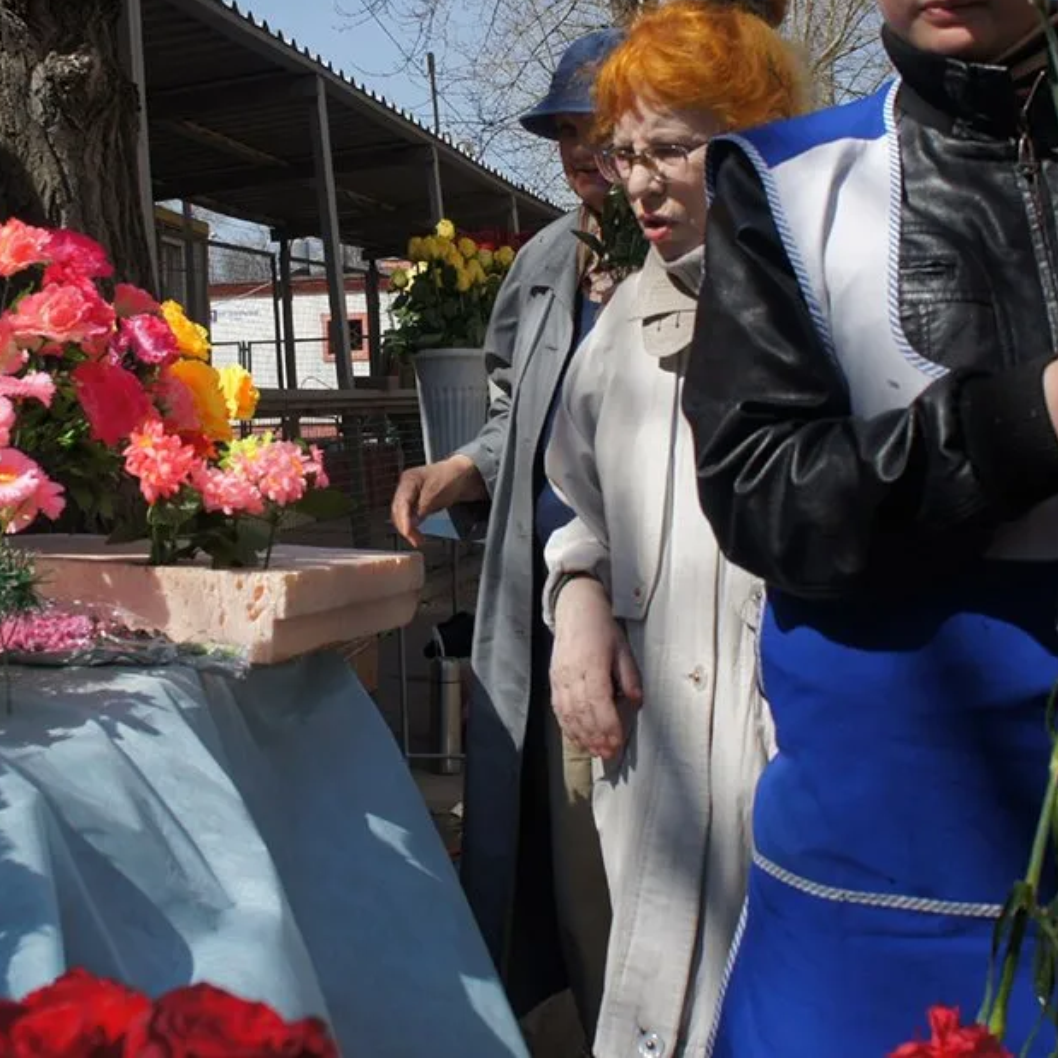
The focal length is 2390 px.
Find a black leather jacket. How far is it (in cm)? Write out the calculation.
Pixel: (952, 310)
Edges: (853, 593), (978, 67)
Size in the image = sqrt((978 - 853)**2 + (593 - 67)**2) = 541 px
Real size ~ 36.7 cm
Depth = focal length * real size / size in the image = 2390 * 36.7 / 541 = 162.1 cm
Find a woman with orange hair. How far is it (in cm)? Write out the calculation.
Pixel: (658, 539)
Edges: (650, 1055), (675, 4)
Size in the image = sqrt((675 - 650)**2 + (1055 - 4)**2) = 1051 px
Real size ~ 101.6 cm
Depth = focal length * real size / size in the image = 2390 * 101.6 / 1051 = 231.0 cm
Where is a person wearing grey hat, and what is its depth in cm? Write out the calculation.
Pixel: (515, 641)
Edges: (523, 1009), (566, 47)
Size in the image = sqrt((566 - 523)**2 + (1009 - 47)**2) = 963 px
Real size ~ 109.2 cm
Depth = focal length * real size / size in the image = 2390 * 109.2 / 963 = 271.0 cm
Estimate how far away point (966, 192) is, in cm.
166.3
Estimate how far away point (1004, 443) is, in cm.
149.2
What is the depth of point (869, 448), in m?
1.560
